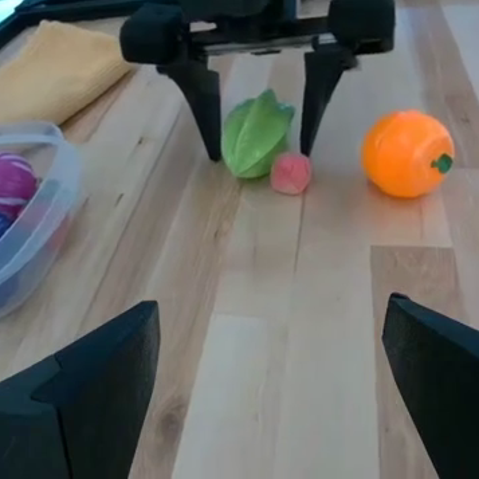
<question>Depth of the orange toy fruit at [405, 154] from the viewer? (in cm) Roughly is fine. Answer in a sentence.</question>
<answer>Measured from the camera, the orange toy fruit at [405, 154] is 27 centimeters away.</answer>
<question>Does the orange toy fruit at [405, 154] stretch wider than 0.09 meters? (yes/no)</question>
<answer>no</answer>
